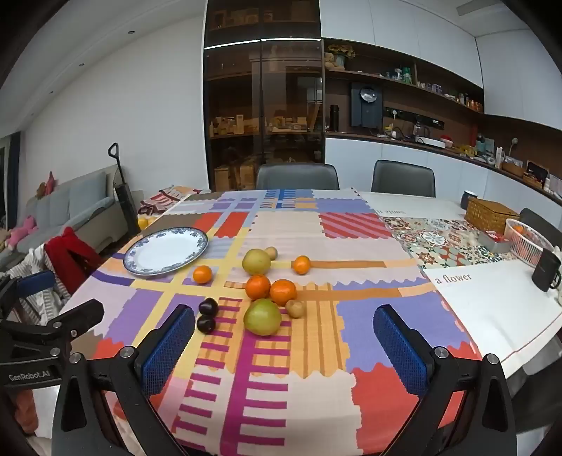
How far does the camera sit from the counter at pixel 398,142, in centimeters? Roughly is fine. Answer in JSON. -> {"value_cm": 122}
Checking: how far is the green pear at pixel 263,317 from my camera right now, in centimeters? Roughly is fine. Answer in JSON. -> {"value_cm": 26}
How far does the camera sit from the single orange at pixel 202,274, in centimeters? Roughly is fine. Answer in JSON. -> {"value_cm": 36}
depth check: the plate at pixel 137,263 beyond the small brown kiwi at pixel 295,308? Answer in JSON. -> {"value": true}
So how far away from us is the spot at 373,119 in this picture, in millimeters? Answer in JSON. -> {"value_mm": 1443}
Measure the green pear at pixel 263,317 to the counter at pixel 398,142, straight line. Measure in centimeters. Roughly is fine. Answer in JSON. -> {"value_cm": 147}
